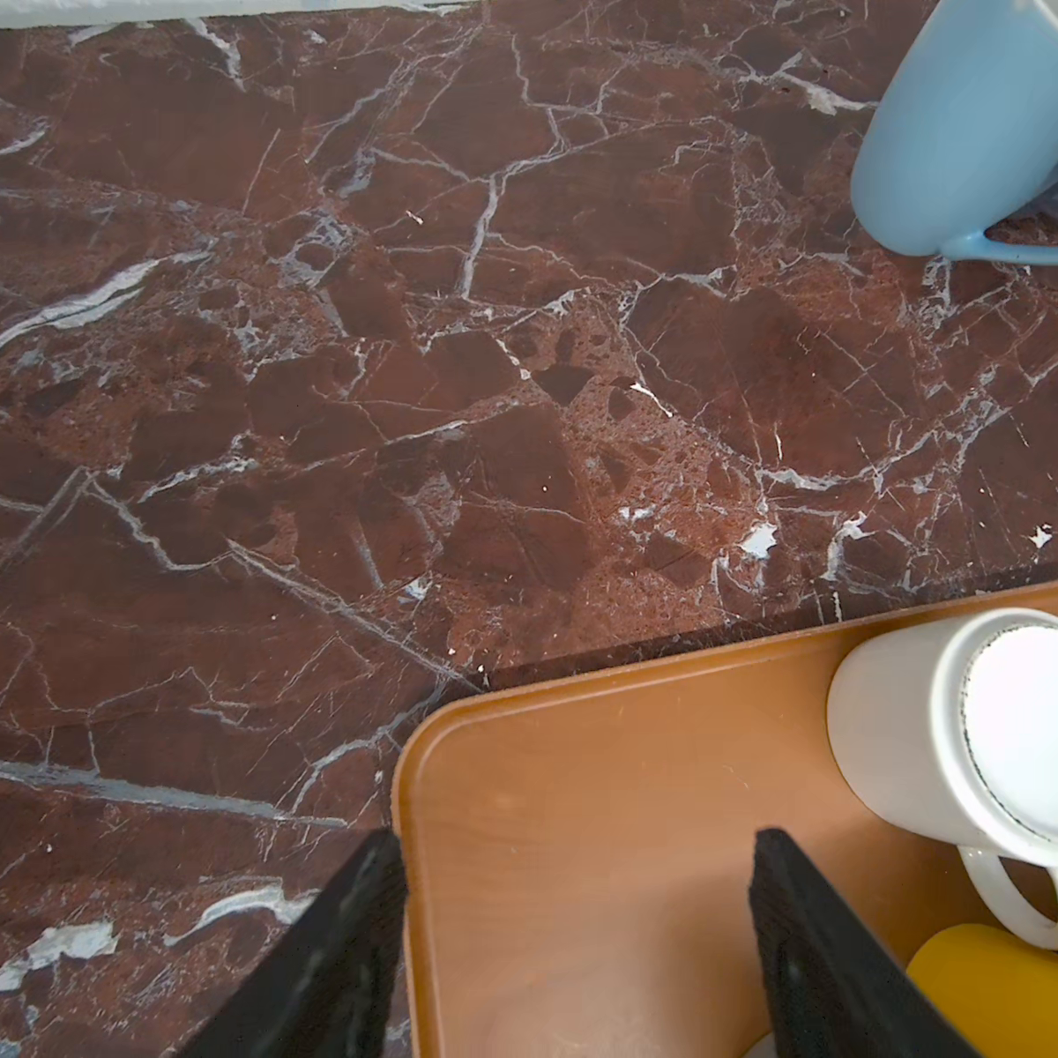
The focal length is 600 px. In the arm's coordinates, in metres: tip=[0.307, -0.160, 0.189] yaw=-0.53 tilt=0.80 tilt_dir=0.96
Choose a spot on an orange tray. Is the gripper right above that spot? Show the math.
Orange tray: at (562, 778)
Going straight down, the gripper lands at: (539, 790)
Offset right in the picture ≈ 0.010 m
Offset up in the picture ≈ 0.005 m
Picture right, in the arm's axes = (cos(yaw), sin(yaw)) = (cos(-0.53), sin(-0.53)) = (0.863, -0.506)
Picture up, in the arm's axes = (-sin(yaw), cos(yaw)) = (0.506, 0.863)
Move = offset right × picture right + offset up × picture up = 0.010 × (0.863, -0.506) + 0.005 × (0.506, 0.863) = (0.011, -0.001) m
Goal = tip + move = (0.307, -0.160) + (0.011, -0.001) = (0.318, -0.161) m
Length of the move = √(0.011² + (-0.001)²) = 0.011 m
Lined up (within 0.02 m)? 0.011 < 0.02, so yes
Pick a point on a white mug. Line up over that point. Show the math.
White mug: at (998, 733)
Going straight down, the gripper lands at: (539, 790)
Offset right in the picture ≈ 0.155 m
Offset up in the picture ≈ 0.020 m
Picture right, in the arm's axes = (cos(yaw), sin(yaw)) = (cos(-0.53), sin(-0.53)) = (0.863, -0.506)
Picture up, in the arm's axes = (-sin(yaw), cos(yaw)) = (0.506, 0.863)
Move = offset right × picture right + offset up × picture up = 0.155 × (0.863, -0.506) + 0.020 × (0.506, 0.863) = (0.144, -0.061) m
Goal = tip + move = (0.307, -0.160) + (0.144, -0.061) = (0.451, -0.221) m
Length of the move = √(0.144² + (-0.061)²) = 0.156 m
Already lined up (within 0.02 m)? 0.156 ≥ 0.02, so no
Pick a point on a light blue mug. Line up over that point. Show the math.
Light blue mug: at (989, 121)
Going straight down, the gripper lands at: (539, 790)
Offset right in the picture ≈ 0.155 m
Offset up in the picture ≈ 0.217 m
Picture right, in the arm's axes = (cos(yaw), sin(yaw)) = (cos(-0.53), sin(-0.53)) = (0.863, -0.506)
Picture up, in the arm's axes = (-sin(yaw), cos(yaw)) = (0.506, 0.863)
Move = offset right × picture right + offset up × picture up = 0.155 × (0.863, -0.506) + 0.217 × (0.506, 0.863) = (0.244, 0.109) m
Goal = tip + move = (0.307, -0.160) + (0.244, 0.109) = (0.551, -0.051) m
Length of the move = √(0.244² + 0.109²) = 0.267 m
Already lined up (within 0.02 m)? 0.267 ≥ 0.02, so no
